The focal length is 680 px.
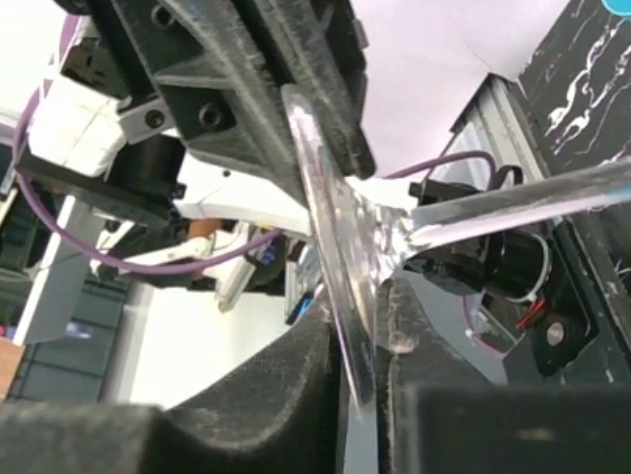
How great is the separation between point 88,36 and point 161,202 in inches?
9.55

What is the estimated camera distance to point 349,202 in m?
0.131

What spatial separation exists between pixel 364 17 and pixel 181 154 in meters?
0.327

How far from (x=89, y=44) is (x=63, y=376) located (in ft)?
8.045

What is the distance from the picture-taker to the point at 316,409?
0.082 metres

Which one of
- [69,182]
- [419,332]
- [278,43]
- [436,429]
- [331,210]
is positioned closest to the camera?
[436,429]

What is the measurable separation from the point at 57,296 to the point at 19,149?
1.763 ft

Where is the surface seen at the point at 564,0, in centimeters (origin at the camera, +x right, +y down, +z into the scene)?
(27.7, -26.3, 71.6)

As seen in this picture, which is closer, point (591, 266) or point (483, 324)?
point (591, 266)

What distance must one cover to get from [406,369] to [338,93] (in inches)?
2.83

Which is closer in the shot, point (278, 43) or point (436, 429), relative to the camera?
point (436, 429)

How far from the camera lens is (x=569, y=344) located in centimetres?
54.1

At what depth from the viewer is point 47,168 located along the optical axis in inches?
20.24

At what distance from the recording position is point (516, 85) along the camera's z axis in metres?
0.773

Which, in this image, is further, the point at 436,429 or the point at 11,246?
the point at 11,246

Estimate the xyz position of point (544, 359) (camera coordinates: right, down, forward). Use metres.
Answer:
(0.198, 0.105, 0.568)

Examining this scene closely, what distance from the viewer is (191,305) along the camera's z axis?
9.659 ft

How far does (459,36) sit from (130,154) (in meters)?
0.426

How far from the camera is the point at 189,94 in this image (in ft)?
0.655

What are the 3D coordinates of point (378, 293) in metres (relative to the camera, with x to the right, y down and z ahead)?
(0.012, 0.010, 0.127)

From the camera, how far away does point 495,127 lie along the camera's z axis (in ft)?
2.543

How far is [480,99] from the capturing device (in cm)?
83.7

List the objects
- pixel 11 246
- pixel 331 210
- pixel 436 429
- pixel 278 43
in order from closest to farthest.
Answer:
pixel 436 429 → pixel 331 210 → pixel 278 43 → pixel 11 246
